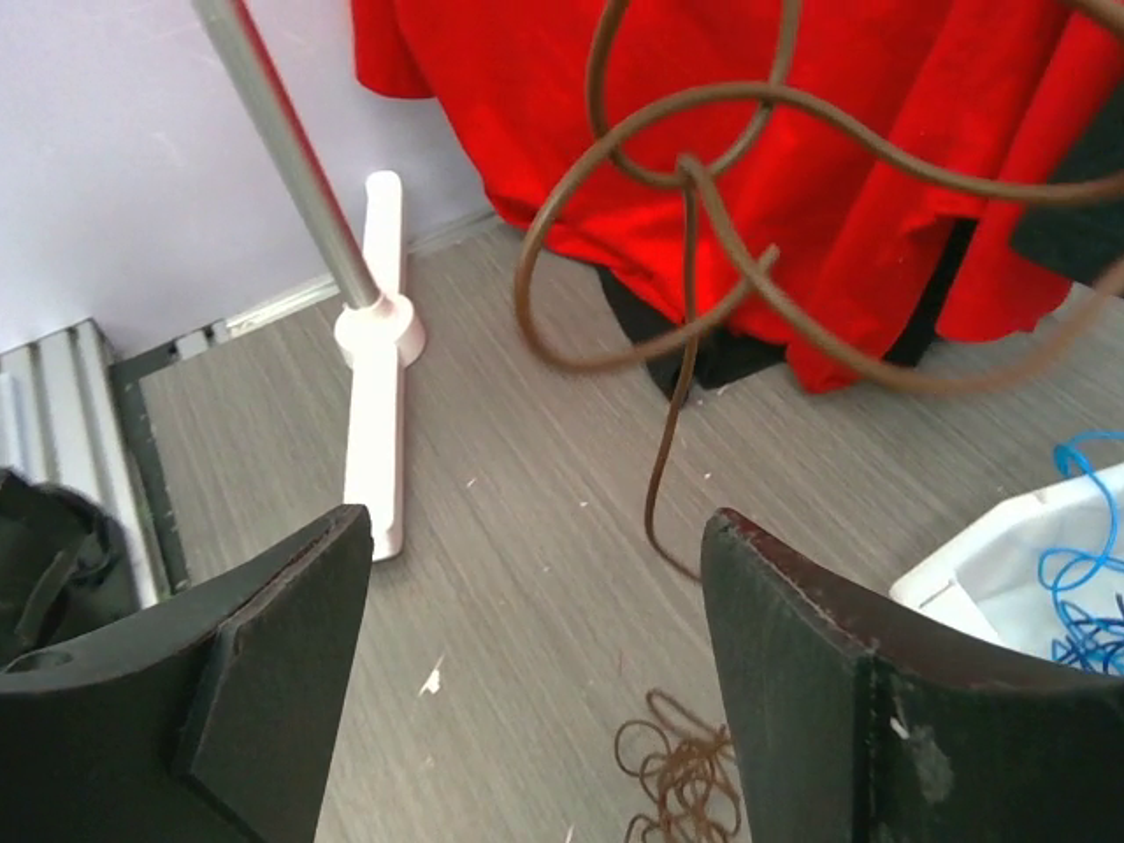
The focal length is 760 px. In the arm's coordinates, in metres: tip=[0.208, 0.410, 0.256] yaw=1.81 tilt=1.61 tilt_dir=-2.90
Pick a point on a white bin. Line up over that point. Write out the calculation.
White bin: pixel (972, 587)
Where the gripper would land: below the image
Offset right in the image ~ 0.182 m
Offset up in the image ~ 0.096 m
Image right, in the arm's axes = (cos(yaw), sin(yaw)) = (cos(1.81), sin(1.81)) = (-0.237, 0.972)
Image up, in the arm's axes = (-sin(yaw), cos(yaw)) = (-0.972, -0.237)
Move = offset right * image right + offset up * image up = 0.182 * (-0.237, 0.972) + 0.096 * (-0.972, -0.237) = (-0.136, 0.154) m
Goal = tip + move = (0.208, 0.410) + (-0.136, 0.154) = (0.072, 0.564) m
Distance to move = sqrt((-0.136)**2 + 0.154**2) = 0.205 m
Lined up before the move (within 0.02 m)? 0.205 >= 0.02, so no
